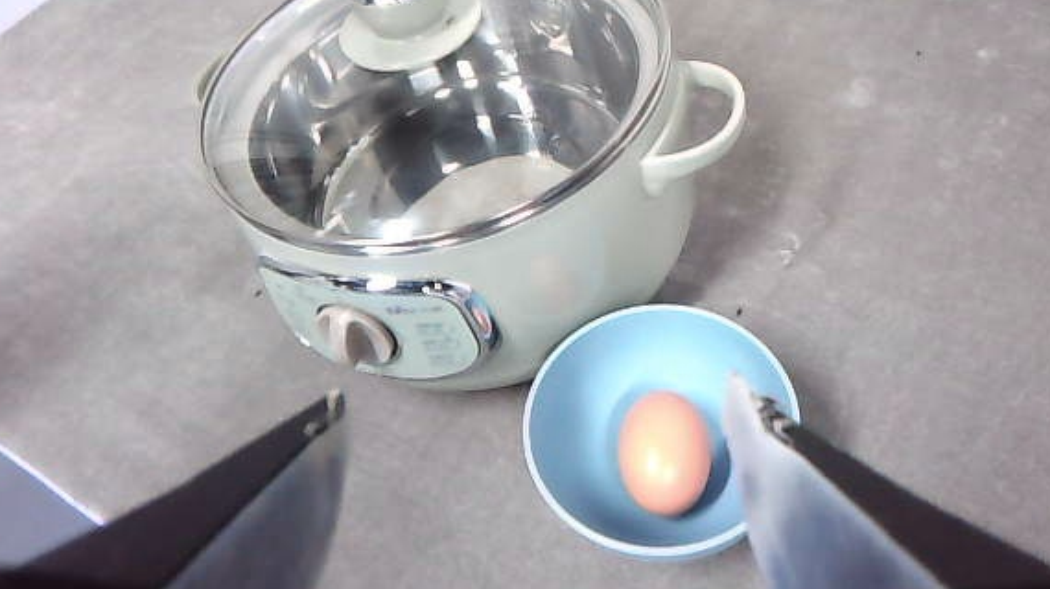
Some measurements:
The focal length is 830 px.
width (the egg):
41 millimeters
